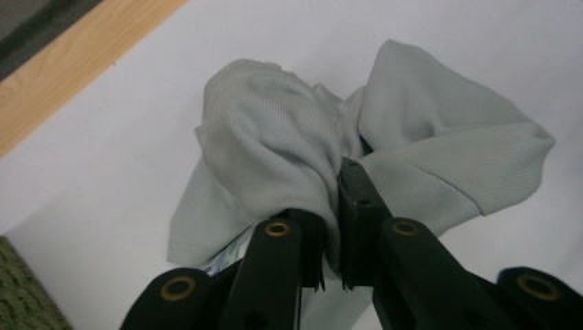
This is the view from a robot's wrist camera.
### camera to the spot at pixel <360, 208> longer than camera to the spot at pixel <107, 252>? (Y/N)
N

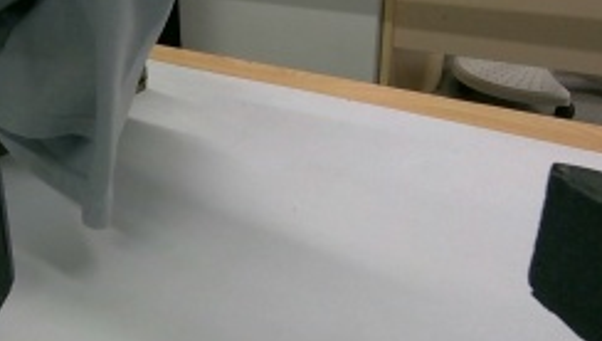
### camera to the garment at <70, 8> longer than camera to the spot at pixel <410, 159>? (Y/N)
N

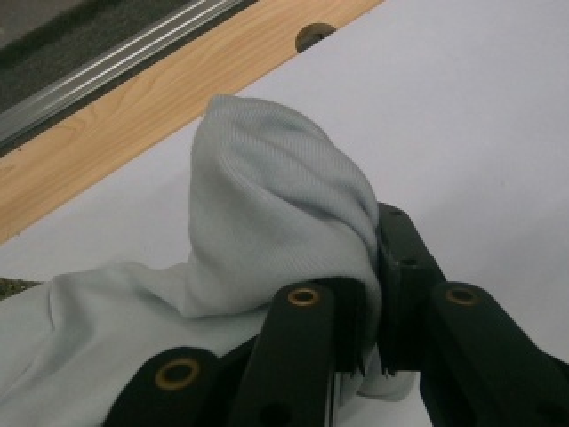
### camera to the spot at pixel <390, 72> longer than camera to the spot at pixel <344, 267>? (Y/N)
Y

